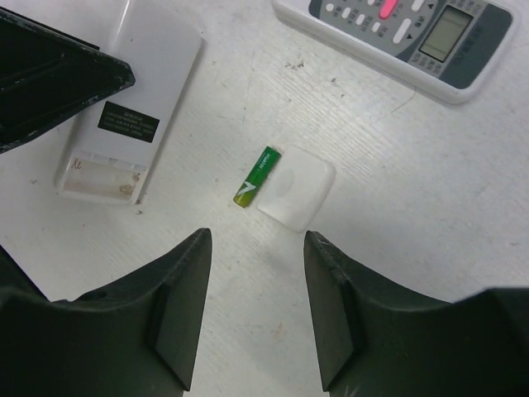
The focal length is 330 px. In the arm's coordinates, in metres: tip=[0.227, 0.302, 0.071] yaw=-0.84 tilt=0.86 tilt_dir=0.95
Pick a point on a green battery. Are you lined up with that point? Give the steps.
Green battery: at (270, 156)
Where the gripper would land if it went straight down: (282, 223)
Gap right in the image ≈ -0.007 m
Gap up in the image ≈ 0.042 m
Image right, in the arm's axes = (cos(yaw), sin(yaw)) = (cos(-0.84), sin(-0.84)) = (0.667, -0.745)
Image up, in the arm's axes = (-sin(yaw), cos(yaw)) = (0.745, 0.667)
Move = gap right × image right + gap up × image up = -0.007 × (0.667, -0.745) + 0.042 × (0.745, 0.667) = (0.027, 0.033) m
Target = tip + move = (0.227, 0.302) + (0.027, 0.033) = (0.254, 0.335) m
Distance to move = √(0.027² + 0.033²) = 0.043 m
Lined up (within 0.02 m)? 0.043 ≥ 0.02, so no
